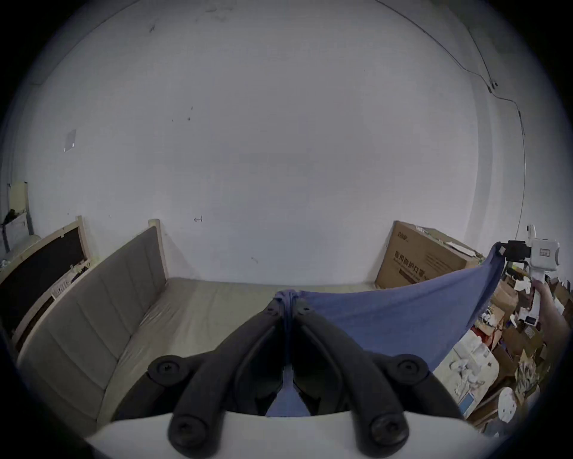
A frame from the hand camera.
1. Quick one: depth of the spot at pixel column 343, row 240? Roughly is fine. Answer in a sentence.
In this image, the depth of the spot at pixel column 343, row 240 is roughly 41 in.
2. i need the depth for the spot at pixel column 391, row 177
Roughly is fine. Answer in a sentence.
The distance between the lens and the spot at pixel column 391, row 177 is 37 in.
3. 10 in: is the spot at pixel column 179, row 171 farther than that from the camera? (yes/no)
Yes
4. How far would I have to move to get from the spot at pixel column 285, row 130 to the spot at pixel column 312, row 265 in a straight line? Roughly is fine. Answer in a sentence.
In the real scene, the spot at pixel column 285, row 130 and the spot at pixel column 312, row 265 are separated by 32 in, point to point.
5. Looking at this photo, is the spot at pixel column 312, row 338 farther from the camera than the spot at pixel column 262, row 194? (yes/no)
No
6. How far away from the viewer does the spot at pixel column 312, row 265 sit? Roughly is fine. Answer in a sentence.
Seen from the camera, the spot at pixel column 312, row 265 lies at a depth of 41 in.
